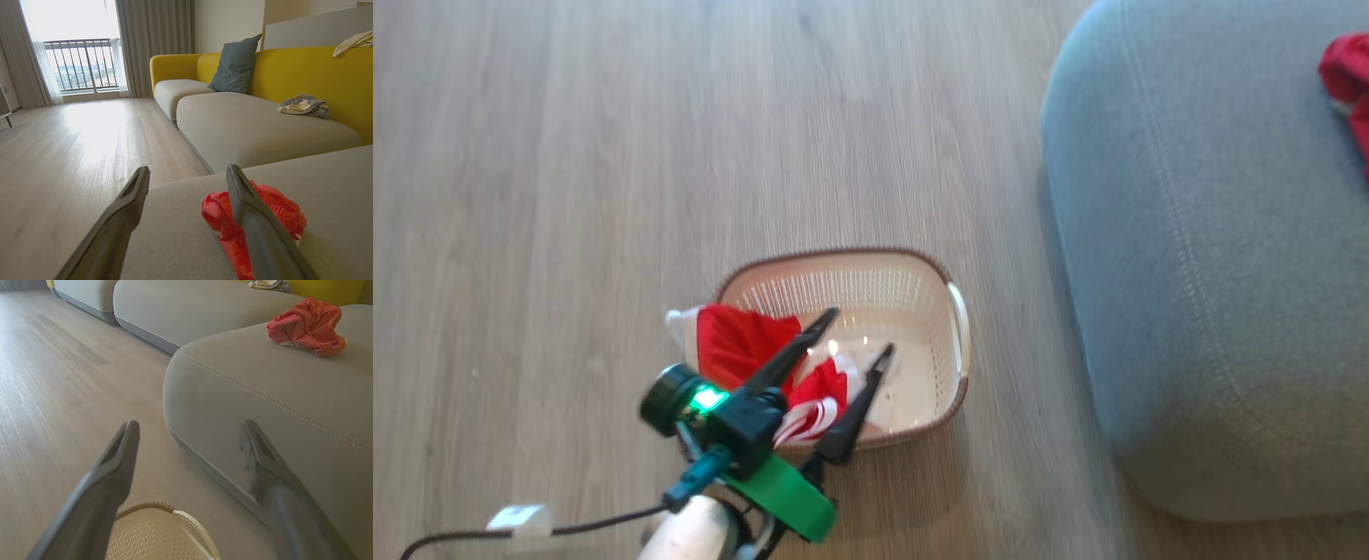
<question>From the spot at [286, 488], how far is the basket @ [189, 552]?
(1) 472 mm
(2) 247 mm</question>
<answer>(1)</answer>
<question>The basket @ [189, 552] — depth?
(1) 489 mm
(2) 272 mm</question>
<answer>(1)</answer>
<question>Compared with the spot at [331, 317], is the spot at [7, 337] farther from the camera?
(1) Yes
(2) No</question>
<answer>(1)</answer>
